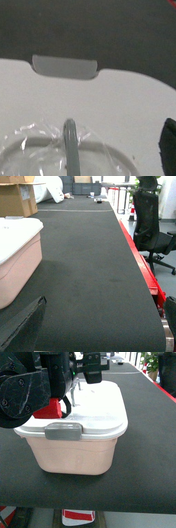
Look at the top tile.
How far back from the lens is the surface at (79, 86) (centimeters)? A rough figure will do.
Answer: 25
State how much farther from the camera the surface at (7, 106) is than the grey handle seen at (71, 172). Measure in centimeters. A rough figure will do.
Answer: 7
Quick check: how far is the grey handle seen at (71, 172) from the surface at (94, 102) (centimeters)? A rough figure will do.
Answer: 10
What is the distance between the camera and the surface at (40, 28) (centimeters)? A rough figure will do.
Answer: 73
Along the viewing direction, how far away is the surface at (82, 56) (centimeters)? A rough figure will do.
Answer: 65
